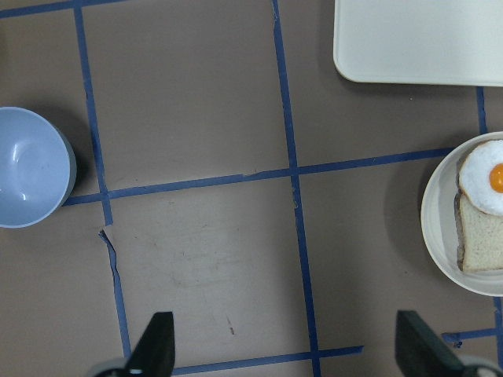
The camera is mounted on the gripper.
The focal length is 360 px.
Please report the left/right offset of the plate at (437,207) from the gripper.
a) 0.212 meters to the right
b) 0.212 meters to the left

a

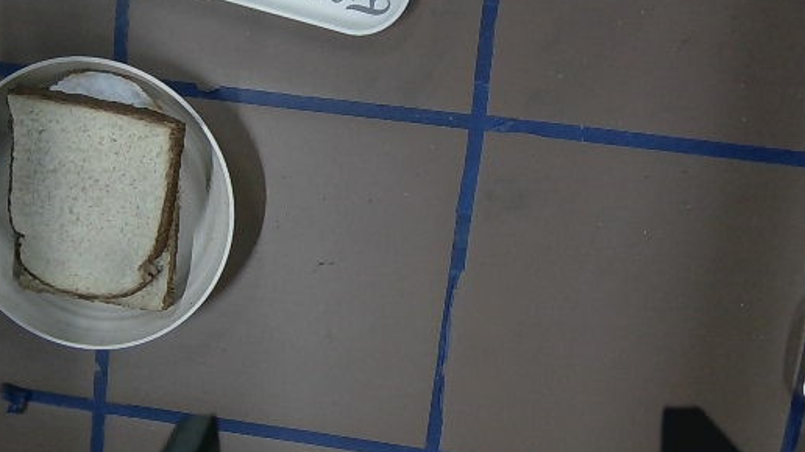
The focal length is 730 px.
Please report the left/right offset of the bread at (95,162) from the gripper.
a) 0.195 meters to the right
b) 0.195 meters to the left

b

